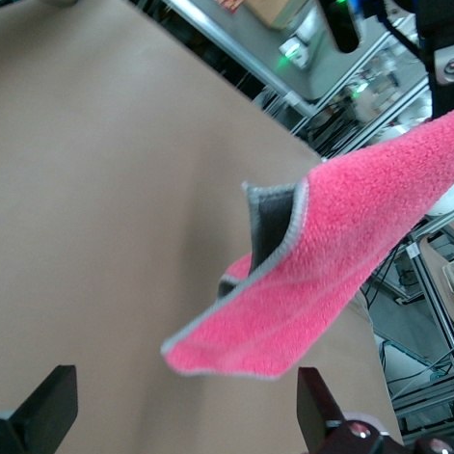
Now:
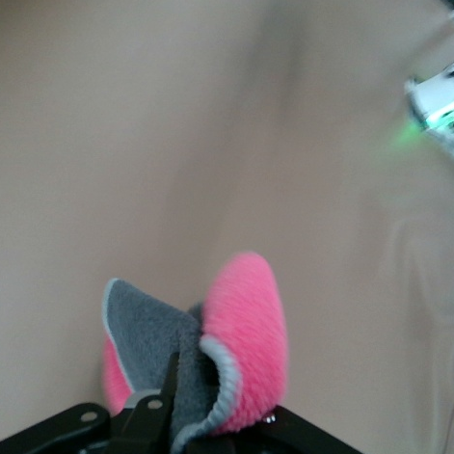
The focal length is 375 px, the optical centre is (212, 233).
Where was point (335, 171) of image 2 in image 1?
hidden
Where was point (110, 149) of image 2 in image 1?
out of view
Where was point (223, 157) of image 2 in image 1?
[109, 336]
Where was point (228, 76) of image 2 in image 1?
[118, 237]
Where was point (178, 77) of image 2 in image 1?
[58, 244]
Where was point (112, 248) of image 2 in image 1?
out of view
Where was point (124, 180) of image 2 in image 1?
out of view
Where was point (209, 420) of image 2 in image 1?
on the gripper
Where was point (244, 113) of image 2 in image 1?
[135, 277]
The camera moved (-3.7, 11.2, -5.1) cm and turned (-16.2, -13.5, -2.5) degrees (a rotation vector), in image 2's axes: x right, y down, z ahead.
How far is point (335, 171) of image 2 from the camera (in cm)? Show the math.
Same point in image 1: hidden, so can't triangulate
Estimated depth ≈ 74.6 cm
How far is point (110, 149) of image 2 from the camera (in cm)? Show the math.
Same point in image 1: out of view, so can't triangulate
Estimated depth ≈ 54.1 cm
